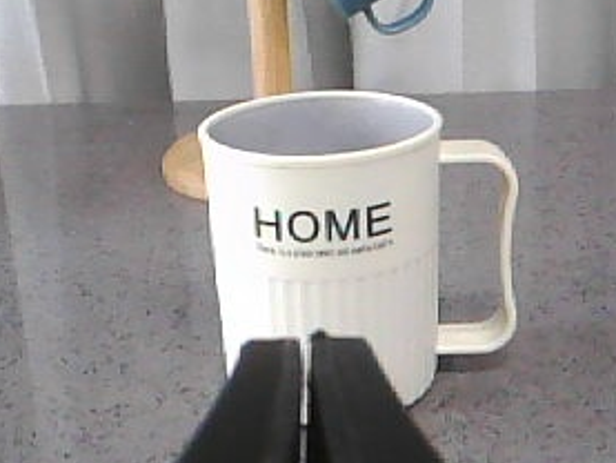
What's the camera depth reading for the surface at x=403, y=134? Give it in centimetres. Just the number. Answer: 39.2
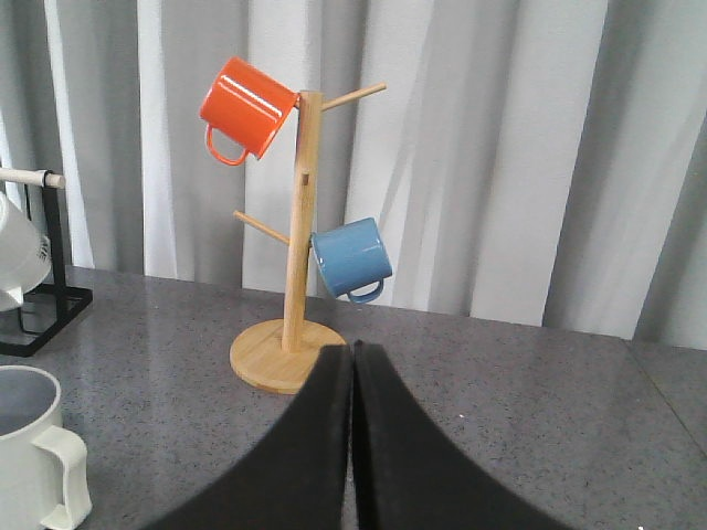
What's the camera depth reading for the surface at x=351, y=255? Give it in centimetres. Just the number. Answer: 53.2
